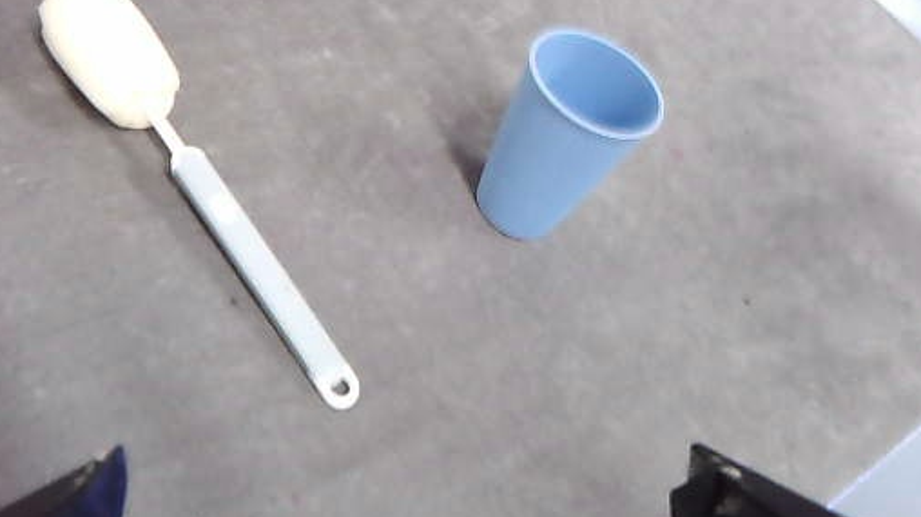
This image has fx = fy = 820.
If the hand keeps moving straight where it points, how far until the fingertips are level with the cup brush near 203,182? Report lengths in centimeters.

Approx. 32 cm.

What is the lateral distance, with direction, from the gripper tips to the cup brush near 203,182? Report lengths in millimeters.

Close to 108 mm left.

